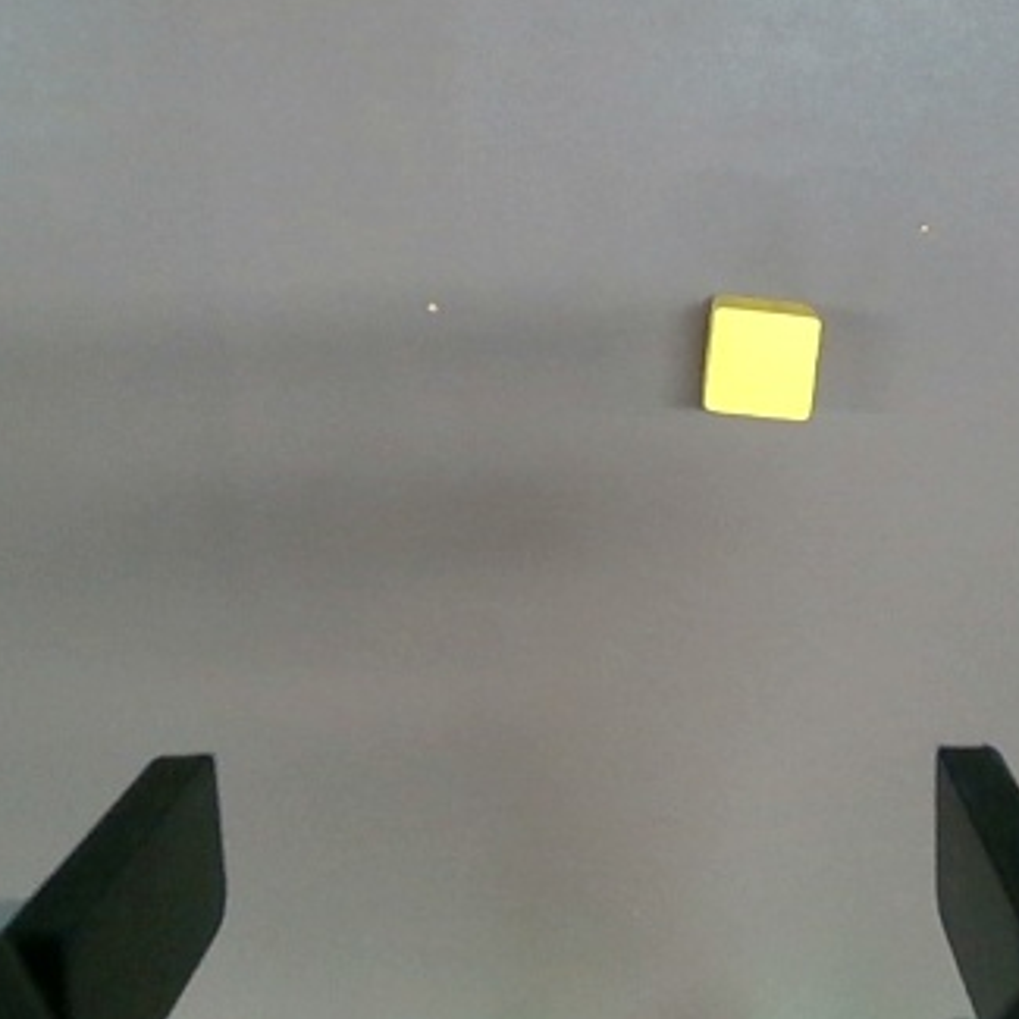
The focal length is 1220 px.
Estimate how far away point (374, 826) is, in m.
0.66
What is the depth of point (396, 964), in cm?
67.9
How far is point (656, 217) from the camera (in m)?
0.60
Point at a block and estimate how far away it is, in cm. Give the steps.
Position in the image: (760, 355)
Edge pixels: (754, 419), (767, 298)
Apparent size = √((767 - 754)² + (419 - 298)²) = 122 px
Physical size ≈ 5.7 cm
Depth = focal length · physical size / apparent size = 1220 · 5.7 / 122 = 57.0 cm
